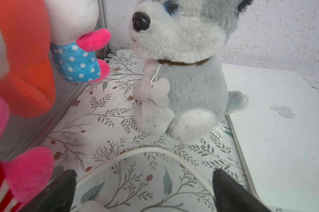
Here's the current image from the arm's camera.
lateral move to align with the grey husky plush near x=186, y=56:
right: 39 mm
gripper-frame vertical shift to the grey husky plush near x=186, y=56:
up: 54 mm
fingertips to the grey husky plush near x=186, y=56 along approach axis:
89 mm
